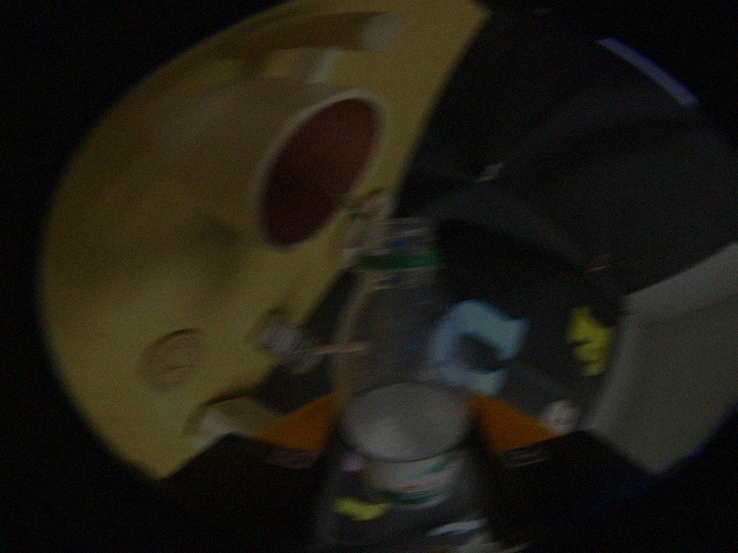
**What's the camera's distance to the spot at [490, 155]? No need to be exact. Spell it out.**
thirty-three inches

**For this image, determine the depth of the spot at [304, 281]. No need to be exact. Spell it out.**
twenty inches

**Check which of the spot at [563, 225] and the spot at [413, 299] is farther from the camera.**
the spot at [563, 225]

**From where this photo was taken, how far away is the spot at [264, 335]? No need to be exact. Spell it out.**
fifteen inches

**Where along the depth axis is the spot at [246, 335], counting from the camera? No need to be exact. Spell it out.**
fifteen inches

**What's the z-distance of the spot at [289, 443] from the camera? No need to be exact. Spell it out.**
three inches

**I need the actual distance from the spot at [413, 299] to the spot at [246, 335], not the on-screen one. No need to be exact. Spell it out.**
fifteen inches

